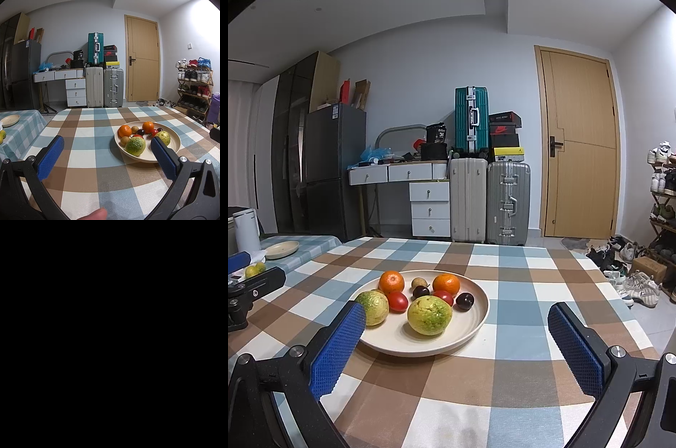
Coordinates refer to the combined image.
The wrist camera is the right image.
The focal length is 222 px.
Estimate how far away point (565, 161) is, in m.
2.35
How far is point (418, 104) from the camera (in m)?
2.22
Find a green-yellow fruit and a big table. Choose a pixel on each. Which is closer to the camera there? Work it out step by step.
Green-yellow fruit: pixel (429, 315), depth: about 24.3 cm
Big table: pixel (483, 408), depth: about 15.8 cm
Depths: 15.8 < 24.3
Closer to the camera: big table
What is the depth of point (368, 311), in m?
0.25
